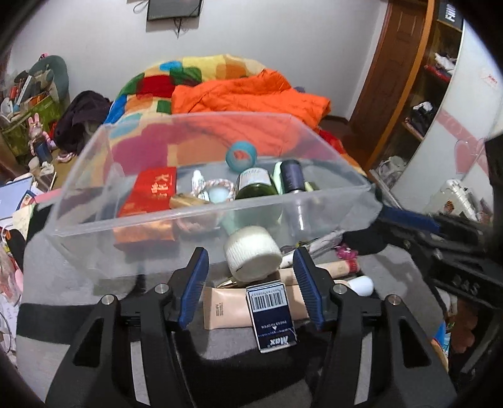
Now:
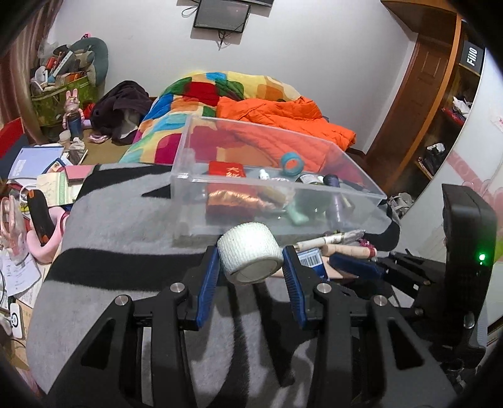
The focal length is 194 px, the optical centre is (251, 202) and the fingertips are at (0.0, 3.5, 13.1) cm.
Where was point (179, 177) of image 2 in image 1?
[55, 234]
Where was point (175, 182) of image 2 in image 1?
[55, 240]
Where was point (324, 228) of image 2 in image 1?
[283, 239]
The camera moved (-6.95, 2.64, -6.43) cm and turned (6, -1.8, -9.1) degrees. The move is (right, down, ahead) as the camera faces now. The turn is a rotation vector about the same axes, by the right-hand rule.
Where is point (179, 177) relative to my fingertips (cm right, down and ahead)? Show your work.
Match in image 1: (55, 234)
Lens distortion: too large to triangulate
Depth by eye ≈ 13.6 cm
Right of the camera ≈ -5.4 cm
Down from the camera ≈ -1.9 cm
Offset = (right, down, depth) − fingertips = (-5.4, -1.9, 13.6) − (0.0, 3.5, 13.1) = (-5.4, -5.4, 0.5) cm
Between the fingers? no
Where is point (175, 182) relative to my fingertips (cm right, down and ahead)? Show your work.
Match in image 1: (55, 240)
Lens distortion: too large to triangulate
Depth by eye ≈ 13.8 cm
Right of the camera ≈ -5.7 cm
Down from the camera ≈ -1.5 cm
Offset = (right, down, depth) − fingertips = (-5.7, -1.5, 13.8) − (0.0, 3.5, 13.1) = (-5.7, -5.0, 0.7) cm
Between the fingers? no
